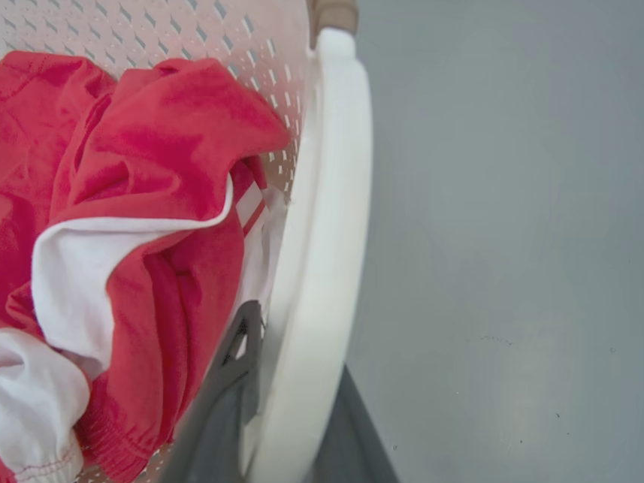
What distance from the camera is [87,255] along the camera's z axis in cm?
13.4

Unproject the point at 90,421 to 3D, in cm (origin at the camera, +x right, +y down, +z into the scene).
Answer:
(-9.8, 7.7, 14.4)

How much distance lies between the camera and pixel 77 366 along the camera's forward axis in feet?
0.469

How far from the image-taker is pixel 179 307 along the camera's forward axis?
15.3cm

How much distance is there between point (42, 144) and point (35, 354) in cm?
11.0

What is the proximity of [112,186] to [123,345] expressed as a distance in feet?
0.218

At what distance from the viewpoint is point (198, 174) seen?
147 mm

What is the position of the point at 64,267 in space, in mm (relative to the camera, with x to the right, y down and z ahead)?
(-102, 11, 135)

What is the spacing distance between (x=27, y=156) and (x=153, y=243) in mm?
105

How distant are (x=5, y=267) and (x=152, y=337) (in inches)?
3.75

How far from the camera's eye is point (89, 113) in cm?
16.9

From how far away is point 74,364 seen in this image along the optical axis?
138 millimetres

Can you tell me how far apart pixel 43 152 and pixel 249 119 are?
0.379 ft

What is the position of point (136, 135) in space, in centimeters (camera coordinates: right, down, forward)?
(-7.5, -4.3, 14.3)

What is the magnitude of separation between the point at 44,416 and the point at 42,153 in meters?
0.129

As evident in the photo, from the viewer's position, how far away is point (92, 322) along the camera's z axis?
0.451 feet

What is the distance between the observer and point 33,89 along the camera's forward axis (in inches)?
7.19

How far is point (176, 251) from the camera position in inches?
6.11
